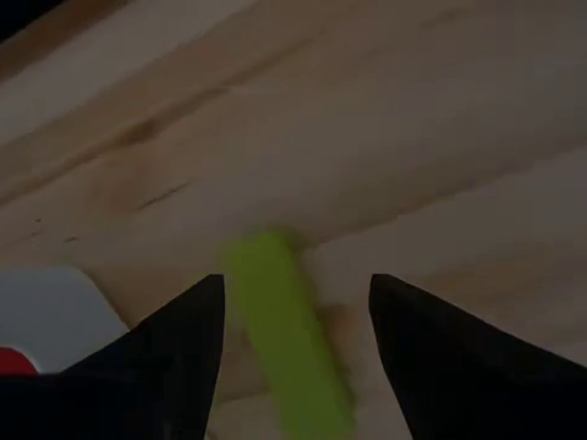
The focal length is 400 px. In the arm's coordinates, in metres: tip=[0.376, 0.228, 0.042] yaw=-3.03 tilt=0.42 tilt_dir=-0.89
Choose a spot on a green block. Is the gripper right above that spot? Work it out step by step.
Green block: at (267, 280)
Where the gripper would land: (314, 276)
Gap right in the picture ≈ -0.016 m
Gap up in the picture ≈ -0.001 m
Picture right, in the arm's axes = (cos(yaw), sin(yaw)) = (cos(-3.03), sin(-3.03)) = (-0.994, -0.111)
Picture up, in the arm's axes = (-sin(yaw), cos(yaw)) = (0.111, -0.994)
Move = gap right * picture right + gap up * picture up = -0.016 * (-0.994, -0.111) + (-0.001) * (0.111, -0.994) = (0.016, 0.003) m
Target = tip + move = (0.376, 0.228) + (0.016, 0.003) = (0.392, 0.231) m
Length of the move = sqrt(0.016^2 + 0.003^2) = 0.016 m
Lined up (within 0.02 m)? 0.016 < 0.02, so yes
